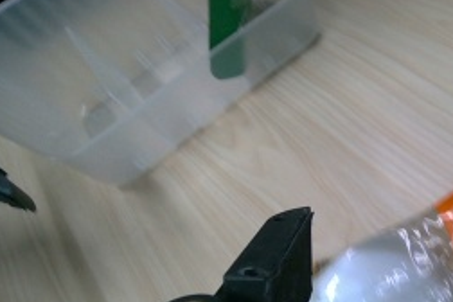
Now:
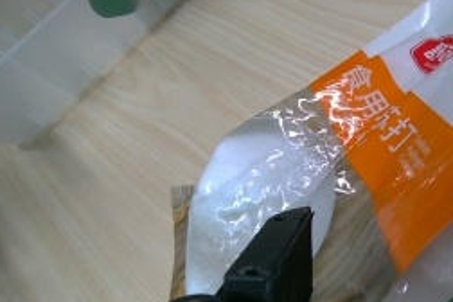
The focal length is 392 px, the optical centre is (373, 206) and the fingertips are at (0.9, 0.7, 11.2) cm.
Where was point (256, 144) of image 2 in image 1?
[381, 262]
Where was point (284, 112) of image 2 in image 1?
[411, 232]
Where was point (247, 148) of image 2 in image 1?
[372, 264]
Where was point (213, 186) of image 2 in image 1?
[336, 298]
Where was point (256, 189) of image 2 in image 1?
out of view
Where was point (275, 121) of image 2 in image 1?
[403, 241]
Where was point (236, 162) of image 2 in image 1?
[361, 278]
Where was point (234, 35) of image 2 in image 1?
[338, 112]
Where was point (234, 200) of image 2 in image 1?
out of view
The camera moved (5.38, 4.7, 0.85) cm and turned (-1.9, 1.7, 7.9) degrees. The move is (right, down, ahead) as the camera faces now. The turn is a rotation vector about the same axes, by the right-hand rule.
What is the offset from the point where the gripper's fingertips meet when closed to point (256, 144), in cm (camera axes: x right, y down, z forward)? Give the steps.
Same point in image 1: (381, 262)
Lens distortion: small
With the camera's turn undone = (381, 262) rotated by (1.9, -1.7, -7.9) degrees = (376, 248)
Disparity in x = 376 - 256 = 120 px
Pixels from centre = 376 - 373 = 3 px
Depth = (focal length · move right - pixels from centre · move ahead) / disparity = (392 · 5.38 - 3 · 0.85) / 120 = (2108.96 - 2.55) / 120 = 2106.41 / 120 = 17.6 cm
Right of the camera = (x - centre x) · depth / focal length = (256 - 373) · 17.6 / 392 = -5.3 cm
Down from the camera = (y - centre y) · depth / focal length = (144 - 206) · 17.6 / 392 = -2.8 cm
Offset = (right, down, depth) - fingertips = (-5.3, -2.8, 17.6) - (0.9, 0.7, 11.2) = (-6.2, -3.5, 6.4) cm
If I closed now, would that point be between the fingertips? no
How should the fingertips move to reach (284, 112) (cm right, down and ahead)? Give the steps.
Same point in image 1: (411, 232)
Lens distortion: small
With the camera's turn undone = (411, 232) rotated by (1.9, -1.7, -7.9) degrees = (402, 214)
Disparity in x = 402 - 284 = 118 px
Pixels from centre = 402 - 373 = 29 px
Depth = (focal length · move right - pixels from centre · move ahead) / disparity = (392 · 5.38 - 29 · 0.85) / 118 = (2108.96 - 24.65) / 118 = 2084.31 / 118 = 17.7 cm
Right of the camera = (x - centre x) · depth / focal length = (284 - 373) · 17.7 / 392 = -4.0 cm
Down from the camera = (y - centre y) · depth / focal length = (112 - 206) · 17.7 / 392 = -4.2 cm
Offset = (right, down, depth) - fingertips = (-4.0, -4.2, 17.7) - (0.9, 0.7, 11.2) = (-4.9, -4.9, 6.5) cm
If I closed now, would that point be between the fingertips? no
